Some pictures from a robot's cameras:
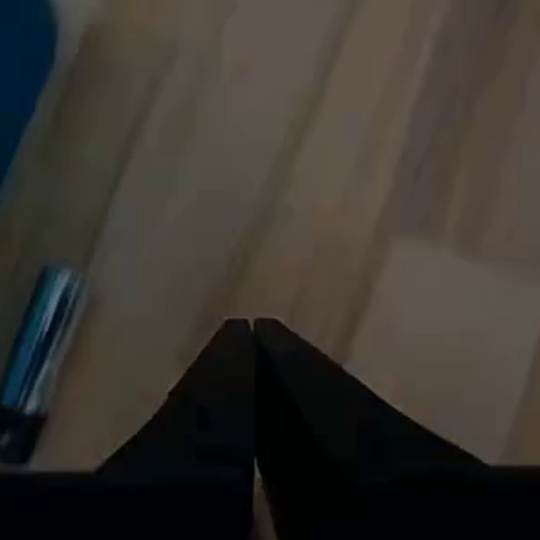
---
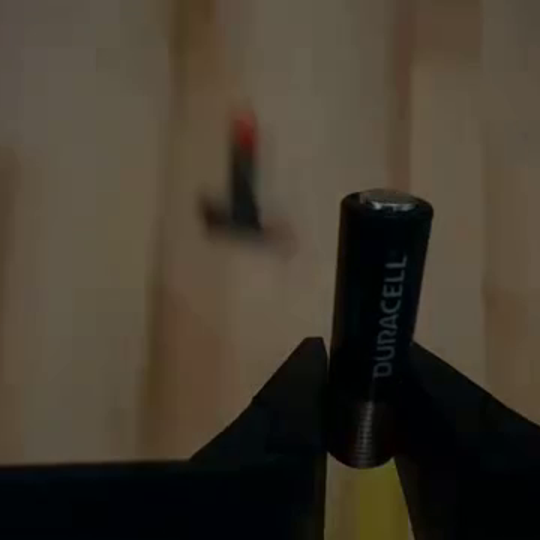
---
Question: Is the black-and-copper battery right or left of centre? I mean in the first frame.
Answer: left

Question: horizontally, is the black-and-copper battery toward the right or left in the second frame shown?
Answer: right

